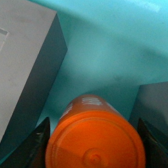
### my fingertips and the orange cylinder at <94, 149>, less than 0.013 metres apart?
No

